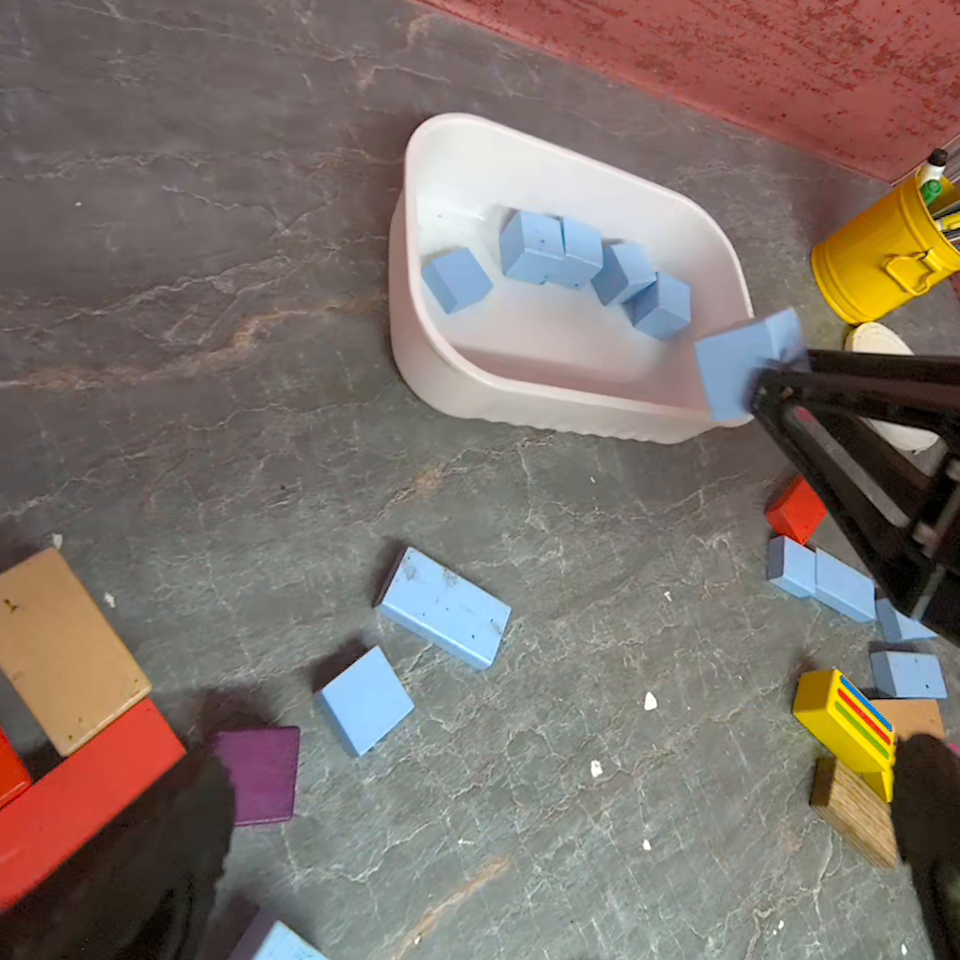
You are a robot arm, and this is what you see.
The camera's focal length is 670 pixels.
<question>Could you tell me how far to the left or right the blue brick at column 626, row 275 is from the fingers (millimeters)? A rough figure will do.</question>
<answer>right 44</answer>
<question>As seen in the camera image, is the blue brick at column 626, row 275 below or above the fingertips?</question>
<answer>above</answer>
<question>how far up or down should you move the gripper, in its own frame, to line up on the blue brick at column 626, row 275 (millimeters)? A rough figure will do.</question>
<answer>down 51</answer>
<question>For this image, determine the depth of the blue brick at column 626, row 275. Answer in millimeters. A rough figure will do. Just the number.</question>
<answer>455</answer>
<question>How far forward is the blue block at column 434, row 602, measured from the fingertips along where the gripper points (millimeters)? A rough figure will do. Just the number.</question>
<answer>178</answer>
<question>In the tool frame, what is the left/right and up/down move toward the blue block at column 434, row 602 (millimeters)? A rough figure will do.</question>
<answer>left 60, down 137</answer>
